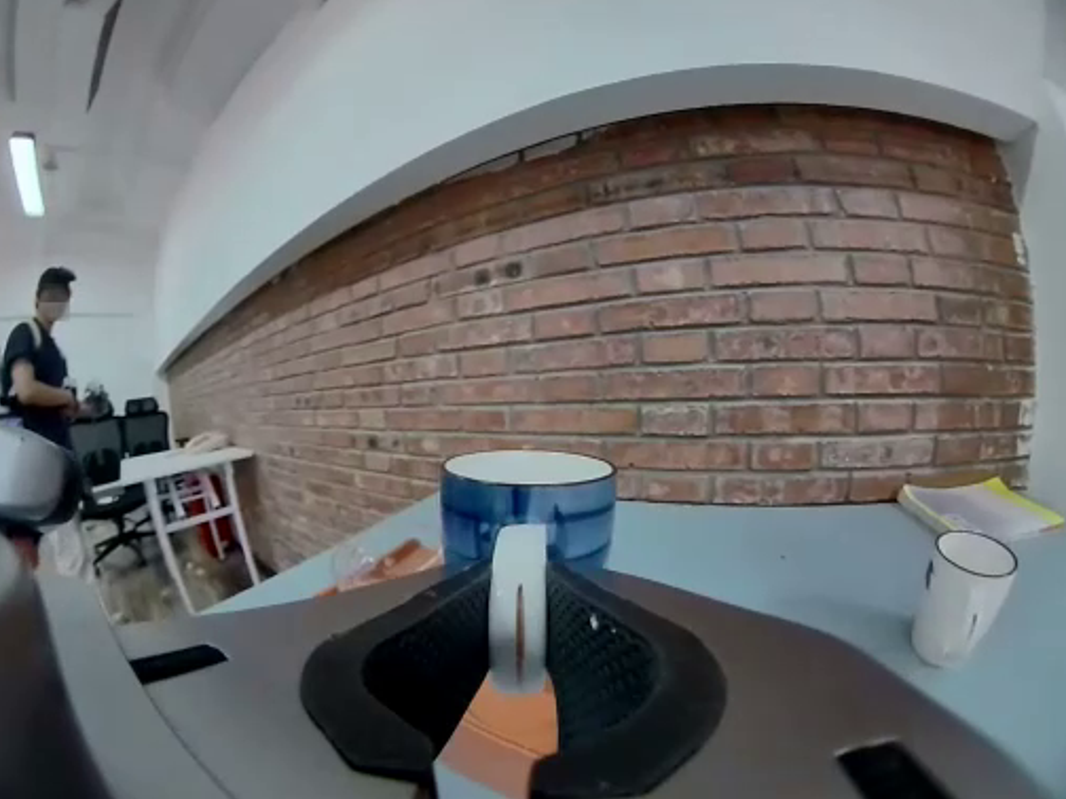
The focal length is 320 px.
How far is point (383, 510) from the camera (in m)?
0.827
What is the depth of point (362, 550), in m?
0.425
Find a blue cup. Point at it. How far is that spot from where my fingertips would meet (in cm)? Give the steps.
Where the fingertips would meet: pixel (499, 557), depth: about 10.7 cm
Blue cup: pixel (489, 491), depth: about 11.2 cm
Ahead = object depth - fingertip depth = 11.2 - 10.7 = 0.5 cm
Right of the fingertips: about -0.4 cm
Down from the fingertips: about -2.3 cm
Distance = sqrt(ahead^2 + right^2 + down^2) = sqrt(0.5^2 + (-0.4)^2 + (-2.3)^2) = 2.4 cm
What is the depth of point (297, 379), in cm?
96.5
